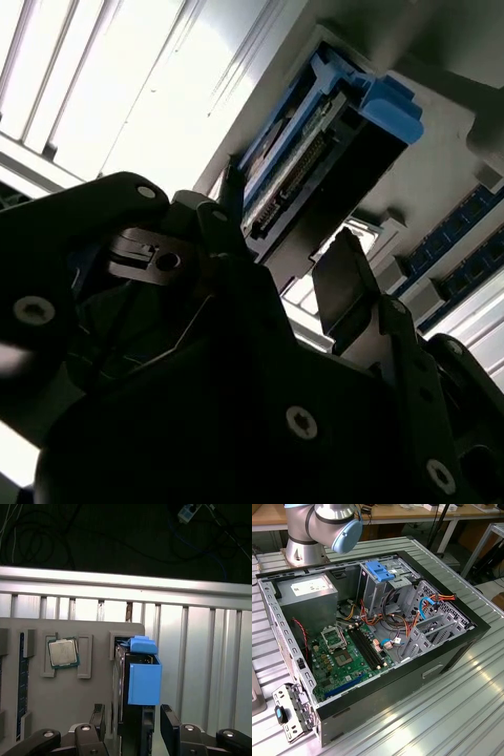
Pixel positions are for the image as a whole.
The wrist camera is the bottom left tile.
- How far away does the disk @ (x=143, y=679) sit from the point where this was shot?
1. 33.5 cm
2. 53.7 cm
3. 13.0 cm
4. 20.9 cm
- 3.
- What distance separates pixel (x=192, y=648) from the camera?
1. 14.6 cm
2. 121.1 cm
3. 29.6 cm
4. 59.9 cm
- 3.
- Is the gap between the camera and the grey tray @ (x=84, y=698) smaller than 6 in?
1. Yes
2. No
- 2.
